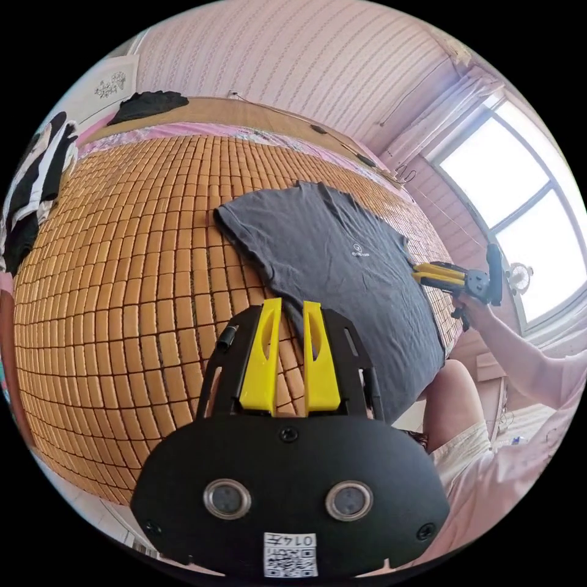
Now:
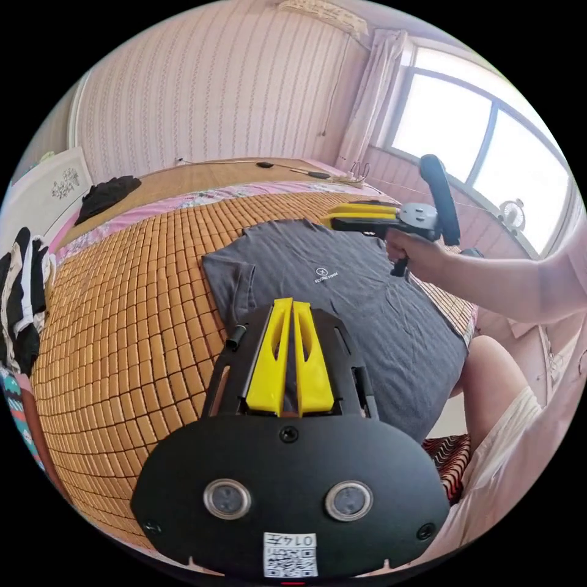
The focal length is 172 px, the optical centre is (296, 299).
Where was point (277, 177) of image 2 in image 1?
[329, 145]
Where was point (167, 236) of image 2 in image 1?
[221, 158]
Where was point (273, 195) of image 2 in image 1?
[326, 161]
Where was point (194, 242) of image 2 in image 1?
[250, 173]
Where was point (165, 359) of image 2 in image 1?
[208, 276]
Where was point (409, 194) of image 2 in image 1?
[437, 213]
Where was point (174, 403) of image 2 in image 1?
[212, 324]
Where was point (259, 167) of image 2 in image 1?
[313, 129]
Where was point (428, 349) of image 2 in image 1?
[420, 345]
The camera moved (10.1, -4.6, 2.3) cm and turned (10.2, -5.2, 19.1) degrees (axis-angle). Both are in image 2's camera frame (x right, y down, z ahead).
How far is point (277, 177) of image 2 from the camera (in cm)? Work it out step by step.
Match in image 1: (329, 145)
Lens distortion: too large to triangulate
Depth ≈ 88.0 cm
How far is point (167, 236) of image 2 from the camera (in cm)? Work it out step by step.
Match in image 1: (221, 158)
Lens distortion: too large to triangulate
Depth ≈ 38.4 cm
